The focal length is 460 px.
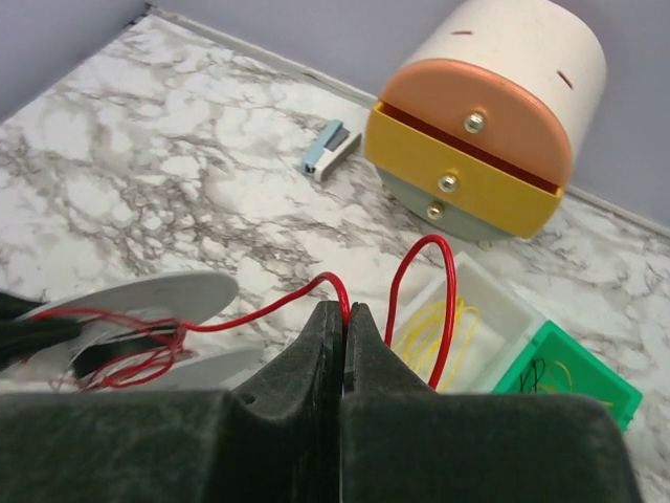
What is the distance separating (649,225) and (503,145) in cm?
36.6

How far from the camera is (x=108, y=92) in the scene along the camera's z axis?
2.377 feet

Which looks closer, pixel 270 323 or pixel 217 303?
pixel 217 303

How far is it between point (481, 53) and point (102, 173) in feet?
1.70

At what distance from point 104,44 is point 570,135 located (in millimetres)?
780

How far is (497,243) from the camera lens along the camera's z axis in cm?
61.9

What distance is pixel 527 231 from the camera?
498mm

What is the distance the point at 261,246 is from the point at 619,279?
491mm

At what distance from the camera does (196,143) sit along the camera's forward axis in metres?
0.68

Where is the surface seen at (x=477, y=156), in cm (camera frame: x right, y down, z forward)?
(15.5, -10.3, 48.3)

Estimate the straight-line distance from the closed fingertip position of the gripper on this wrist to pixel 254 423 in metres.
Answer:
0.11

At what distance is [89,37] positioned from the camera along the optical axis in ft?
2.61

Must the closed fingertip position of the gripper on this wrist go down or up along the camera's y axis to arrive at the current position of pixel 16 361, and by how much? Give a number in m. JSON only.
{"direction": "down", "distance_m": 0.048}

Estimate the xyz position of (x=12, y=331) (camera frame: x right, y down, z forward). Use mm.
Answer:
(-184, 46, 269)

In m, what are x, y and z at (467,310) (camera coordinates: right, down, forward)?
(0.167, 0.074, 0.561)

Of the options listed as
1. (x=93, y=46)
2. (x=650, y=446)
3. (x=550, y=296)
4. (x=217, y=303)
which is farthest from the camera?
(x=93, y=46)

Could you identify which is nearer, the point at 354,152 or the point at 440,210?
the point at 440,210

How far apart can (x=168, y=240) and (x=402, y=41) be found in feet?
1.40

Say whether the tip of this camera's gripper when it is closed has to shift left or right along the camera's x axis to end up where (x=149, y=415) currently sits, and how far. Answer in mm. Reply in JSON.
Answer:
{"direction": "left", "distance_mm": 18}

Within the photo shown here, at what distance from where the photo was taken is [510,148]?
0.45 metres

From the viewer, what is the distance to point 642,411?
513 millimetres

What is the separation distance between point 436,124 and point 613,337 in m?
0.36

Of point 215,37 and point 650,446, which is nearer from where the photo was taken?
point 650,446

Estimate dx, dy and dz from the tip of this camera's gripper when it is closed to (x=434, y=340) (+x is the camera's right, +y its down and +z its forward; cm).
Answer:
(11.6, 8.7, 39.0)

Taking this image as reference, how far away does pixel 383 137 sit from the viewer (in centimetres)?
51.3

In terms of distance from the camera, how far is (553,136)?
415 millimetres

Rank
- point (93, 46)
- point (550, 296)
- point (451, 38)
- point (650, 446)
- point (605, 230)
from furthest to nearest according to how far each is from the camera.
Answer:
point (93, 46), point (605, 230), point (550, 296), point (650, 446), point (451, 38)
